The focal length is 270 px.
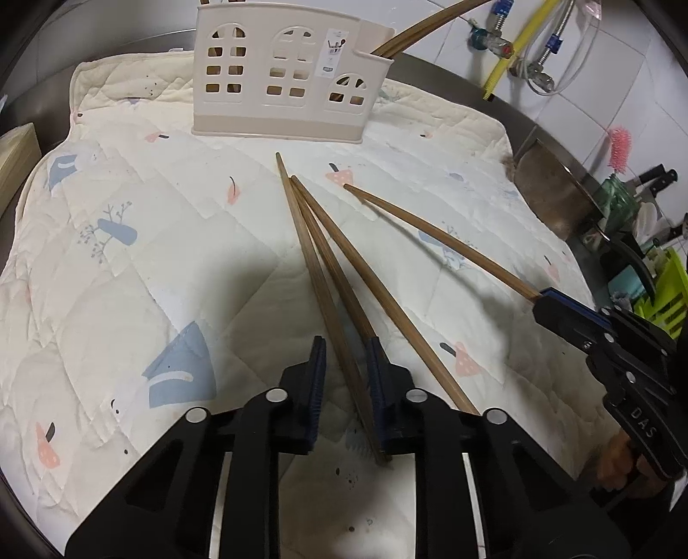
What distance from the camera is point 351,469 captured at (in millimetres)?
102

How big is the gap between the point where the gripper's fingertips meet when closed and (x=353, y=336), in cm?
1.4

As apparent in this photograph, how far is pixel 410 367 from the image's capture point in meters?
0.140

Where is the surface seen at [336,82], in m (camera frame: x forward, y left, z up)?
(0.203, 0.010, 0.187)

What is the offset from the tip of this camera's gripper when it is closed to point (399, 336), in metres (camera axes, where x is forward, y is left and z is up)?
(0.019, -0.031, 0.001)

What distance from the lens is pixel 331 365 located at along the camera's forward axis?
0.132 m

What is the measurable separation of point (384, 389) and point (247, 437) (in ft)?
0.157

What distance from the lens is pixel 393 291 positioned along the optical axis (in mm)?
168

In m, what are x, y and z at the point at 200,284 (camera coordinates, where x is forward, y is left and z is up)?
(0.135, 0.084, -0.004)

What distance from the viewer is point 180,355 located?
0.110 m

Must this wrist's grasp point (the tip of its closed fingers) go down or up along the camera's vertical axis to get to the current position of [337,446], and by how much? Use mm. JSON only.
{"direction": "down", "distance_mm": 46}

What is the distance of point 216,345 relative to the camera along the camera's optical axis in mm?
119

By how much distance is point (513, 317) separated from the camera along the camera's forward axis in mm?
188

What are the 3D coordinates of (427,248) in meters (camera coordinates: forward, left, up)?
(0.203, -0.064, 0.023)

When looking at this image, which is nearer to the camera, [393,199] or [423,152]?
[393,199]

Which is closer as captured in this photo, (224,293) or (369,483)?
(369,483)

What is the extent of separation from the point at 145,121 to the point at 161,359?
0.283 m

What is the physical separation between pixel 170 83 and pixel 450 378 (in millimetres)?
408

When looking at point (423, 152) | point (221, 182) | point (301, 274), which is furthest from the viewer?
point (423, 152)

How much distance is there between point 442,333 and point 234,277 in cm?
13.3

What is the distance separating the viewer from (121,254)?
125mm

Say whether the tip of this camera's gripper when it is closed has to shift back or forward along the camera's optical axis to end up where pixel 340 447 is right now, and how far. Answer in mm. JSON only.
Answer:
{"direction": "back", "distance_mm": 23}

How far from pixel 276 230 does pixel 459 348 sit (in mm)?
144

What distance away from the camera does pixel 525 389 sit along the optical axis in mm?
150

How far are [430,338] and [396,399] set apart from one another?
3.27 inches

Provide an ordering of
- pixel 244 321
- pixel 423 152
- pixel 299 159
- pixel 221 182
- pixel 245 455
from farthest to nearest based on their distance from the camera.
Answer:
pixel 423 152 → pixel 299 159 → pixel 221 182 → pixel 244 321 → pixel 245 455

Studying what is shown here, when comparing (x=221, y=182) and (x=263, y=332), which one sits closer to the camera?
(x=263, y=332)
